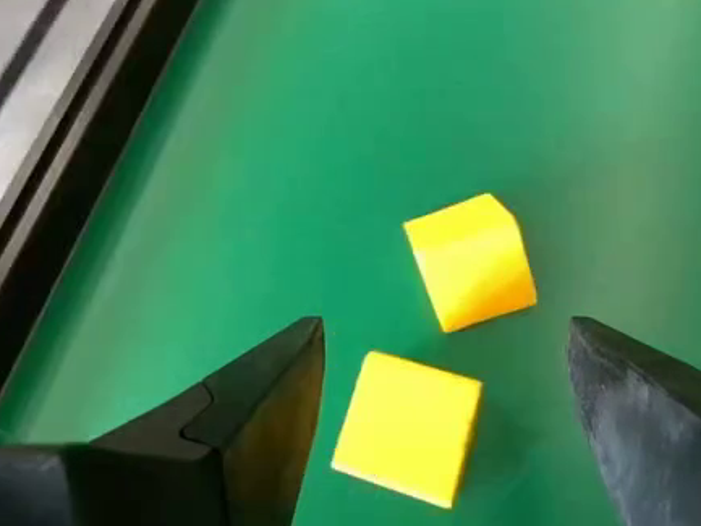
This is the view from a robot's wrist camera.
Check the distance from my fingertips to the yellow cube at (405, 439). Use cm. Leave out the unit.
3

